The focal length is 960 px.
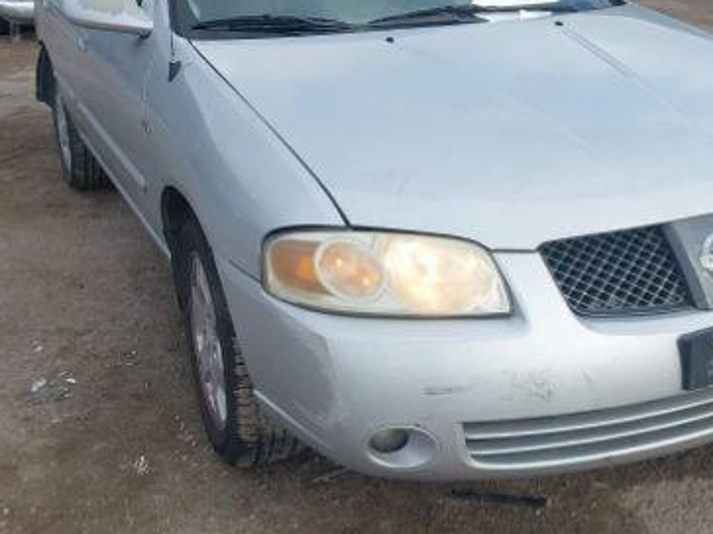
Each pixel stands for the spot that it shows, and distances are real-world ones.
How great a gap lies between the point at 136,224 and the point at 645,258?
2982 millimetres

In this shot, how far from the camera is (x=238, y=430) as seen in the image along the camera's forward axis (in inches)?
99.9

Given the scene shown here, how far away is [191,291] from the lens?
2795mm

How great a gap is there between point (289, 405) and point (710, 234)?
0.99m

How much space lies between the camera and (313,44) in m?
2.81

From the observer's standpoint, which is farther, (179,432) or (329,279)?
(179,432)

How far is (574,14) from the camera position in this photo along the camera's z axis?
318 centimetres

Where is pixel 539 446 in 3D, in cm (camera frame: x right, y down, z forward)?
(38, 38, 202)

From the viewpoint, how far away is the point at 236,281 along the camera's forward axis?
2.22m

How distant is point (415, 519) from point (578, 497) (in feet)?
1.40

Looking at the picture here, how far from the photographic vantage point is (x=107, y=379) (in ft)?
10.6

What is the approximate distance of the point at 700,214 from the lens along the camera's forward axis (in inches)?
79.5

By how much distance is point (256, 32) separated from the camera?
2880 mm

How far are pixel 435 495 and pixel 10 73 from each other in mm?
6318

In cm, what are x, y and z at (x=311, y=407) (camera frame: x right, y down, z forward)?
(-9, 30, 209)

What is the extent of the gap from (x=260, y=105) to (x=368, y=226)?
1.90 feet

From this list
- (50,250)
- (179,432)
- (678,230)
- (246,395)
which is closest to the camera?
(678,230)

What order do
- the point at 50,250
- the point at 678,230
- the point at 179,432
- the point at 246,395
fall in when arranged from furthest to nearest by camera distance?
the point at 50,250 > the point at 179,432 > the point at 246,395 > the point at 678,230

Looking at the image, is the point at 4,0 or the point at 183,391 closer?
the point at 183,391

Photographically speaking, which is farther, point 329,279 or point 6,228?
point 6,228

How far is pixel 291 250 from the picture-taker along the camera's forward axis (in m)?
2.06

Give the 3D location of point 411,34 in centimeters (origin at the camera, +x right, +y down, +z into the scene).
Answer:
(17, -71, 290)

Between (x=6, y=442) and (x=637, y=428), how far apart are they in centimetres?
184
